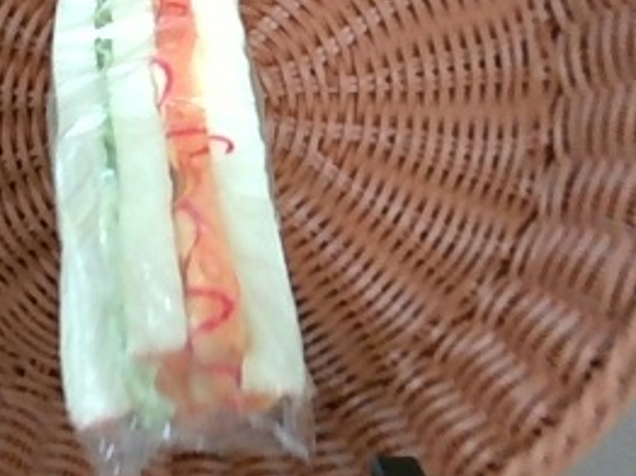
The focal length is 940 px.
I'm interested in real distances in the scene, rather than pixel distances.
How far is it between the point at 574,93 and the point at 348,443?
12.6 centimetres

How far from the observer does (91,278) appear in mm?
223

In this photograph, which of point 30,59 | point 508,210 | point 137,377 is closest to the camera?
point 137,377

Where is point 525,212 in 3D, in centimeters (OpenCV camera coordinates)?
(6.2, -0.8, 30.3)

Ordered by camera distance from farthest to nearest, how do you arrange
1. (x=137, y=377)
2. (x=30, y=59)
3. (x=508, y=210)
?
(x=508, y=210)
(x=30, y=59)
(x=137, y=377)

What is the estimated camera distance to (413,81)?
294 mm

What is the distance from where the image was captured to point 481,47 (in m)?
0.292

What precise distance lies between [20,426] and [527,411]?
0.153 m

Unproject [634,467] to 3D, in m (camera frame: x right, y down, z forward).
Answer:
(0.104, 0.076, 0.340)

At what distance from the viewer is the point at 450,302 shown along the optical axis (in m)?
0.306

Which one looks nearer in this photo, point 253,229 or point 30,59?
point 253,229

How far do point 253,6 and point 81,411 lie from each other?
13.5cm

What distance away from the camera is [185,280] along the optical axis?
0.222 meters

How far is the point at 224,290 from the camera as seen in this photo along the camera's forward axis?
0.224 m

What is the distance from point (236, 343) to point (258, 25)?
0.112m

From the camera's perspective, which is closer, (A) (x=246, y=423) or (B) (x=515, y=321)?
(A) (x=246, y=423)

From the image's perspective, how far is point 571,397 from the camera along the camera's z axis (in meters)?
0.278

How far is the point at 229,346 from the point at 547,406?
0.342 feet

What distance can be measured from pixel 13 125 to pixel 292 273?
0.099 m

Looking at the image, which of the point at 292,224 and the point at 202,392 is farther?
the point at 292,224

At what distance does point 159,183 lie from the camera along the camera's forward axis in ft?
0.738

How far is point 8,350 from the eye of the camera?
0.990 feet

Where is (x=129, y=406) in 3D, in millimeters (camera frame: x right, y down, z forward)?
(-45, 40, 222)
